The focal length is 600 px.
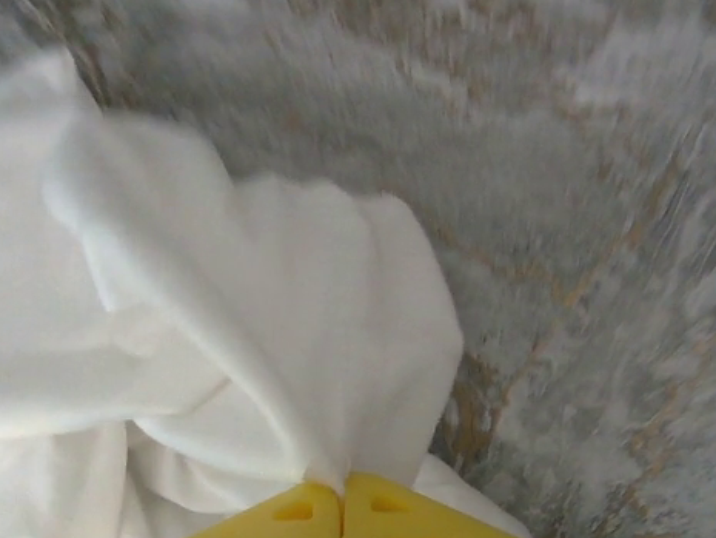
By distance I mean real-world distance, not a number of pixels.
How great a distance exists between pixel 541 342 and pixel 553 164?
0.057 meters

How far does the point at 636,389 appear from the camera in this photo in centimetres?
17.1

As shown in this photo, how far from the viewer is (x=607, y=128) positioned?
0.627 ft

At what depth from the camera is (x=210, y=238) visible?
0.494 feet

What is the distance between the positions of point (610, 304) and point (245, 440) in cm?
11.4

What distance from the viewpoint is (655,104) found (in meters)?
0.189

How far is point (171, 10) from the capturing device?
25.7 cm

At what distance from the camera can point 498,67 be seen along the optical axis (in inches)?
8.14

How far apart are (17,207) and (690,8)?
0.217m

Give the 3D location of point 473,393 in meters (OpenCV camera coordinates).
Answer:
(0.035, 0.038, 0.183)

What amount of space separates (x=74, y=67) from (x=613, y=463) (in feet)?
0.850

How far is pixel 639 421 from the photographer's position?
16.8cm

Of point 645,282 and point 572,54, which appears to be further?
point 572,54

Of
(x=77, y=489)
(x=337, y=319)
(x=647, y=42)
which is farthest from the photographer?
(x=647, y=42)

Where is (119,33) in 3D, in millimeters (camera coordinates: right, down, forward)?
(-106, -104, 263)

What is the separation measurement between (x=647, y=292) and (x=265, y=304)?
111mm

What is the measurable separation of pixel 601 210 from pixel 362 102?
3.55 inches

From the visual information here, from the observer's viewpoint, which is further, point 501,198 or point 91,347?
point 501,198

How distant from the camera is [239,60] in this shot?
9.42 inches

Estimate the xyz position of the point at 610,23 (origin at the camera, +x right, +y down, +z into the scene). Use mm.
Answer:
(82, -80, 199)

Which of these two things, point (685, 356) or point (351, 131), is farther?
point (351, 131)

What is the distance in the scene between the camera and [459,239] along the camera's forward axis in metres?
0.196

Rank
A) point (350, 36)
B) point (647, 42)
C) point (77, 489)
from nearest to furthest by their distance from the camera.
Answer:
1. point (77, 489)
2. point (647, 42)
3. point (350, 36)
